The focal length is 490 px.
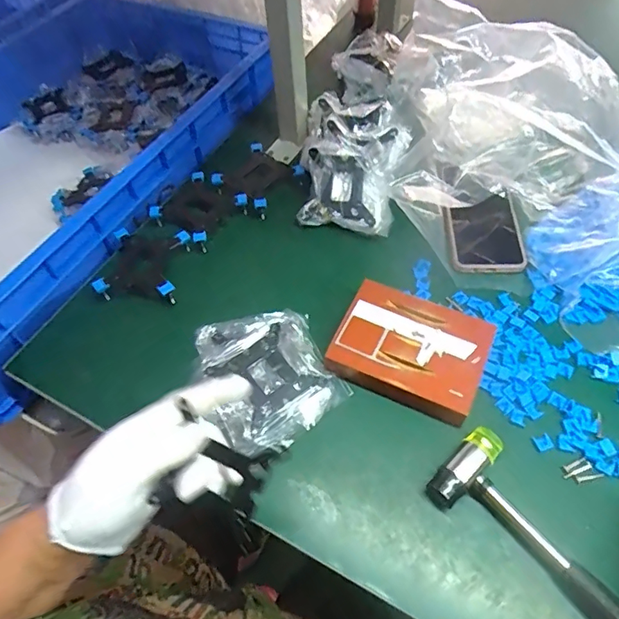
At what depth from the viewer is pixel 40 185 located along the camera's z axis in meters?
0.898

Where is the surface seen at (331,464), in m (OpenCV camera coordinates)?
(0.019, 0.137, 0.432)

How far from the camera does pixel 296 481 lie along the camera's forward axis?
0.426m

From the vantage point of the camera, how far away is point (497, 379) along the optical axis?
0.466m

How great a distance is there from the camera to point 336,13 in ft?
3.286

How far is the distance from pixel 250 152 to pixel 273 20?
157mm

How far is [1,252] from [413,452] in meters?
1.023

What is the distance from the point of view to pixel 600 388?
45.7 cm

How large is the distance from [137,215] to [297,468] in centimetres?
37.1

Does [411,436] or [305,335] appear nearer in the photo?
[411,436]

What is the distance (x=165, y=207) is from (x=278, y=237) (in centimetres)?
14.2

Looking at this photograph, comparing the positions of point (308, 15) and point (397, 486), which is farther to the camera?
point (308, 15)

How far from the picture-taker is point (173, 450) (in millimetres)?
332

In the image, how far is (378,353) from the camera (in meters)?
0.457

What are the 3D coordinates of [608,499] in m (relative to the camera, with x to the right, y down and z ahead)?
(0.249, 0.158, 0.405)

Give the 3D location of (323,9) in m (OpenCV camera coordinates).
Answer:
(0.029, -0.607, 0.986)

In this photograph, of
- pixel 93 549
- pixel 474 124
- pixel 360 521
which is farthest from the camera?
pixel 474 124

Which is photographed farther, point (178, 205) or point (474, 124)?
point (474, 124)

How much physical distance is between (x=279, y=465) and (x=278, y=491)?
2.2 cm

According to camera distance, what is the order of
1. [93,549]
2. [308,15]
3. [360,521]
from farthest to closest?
[308,15] > [360,521] > [93,549]

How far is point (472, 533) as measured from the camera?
39.9cm

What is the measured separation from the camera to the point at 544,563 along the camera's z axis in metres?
0.377

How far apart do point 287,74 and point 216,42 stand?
11.11 inches
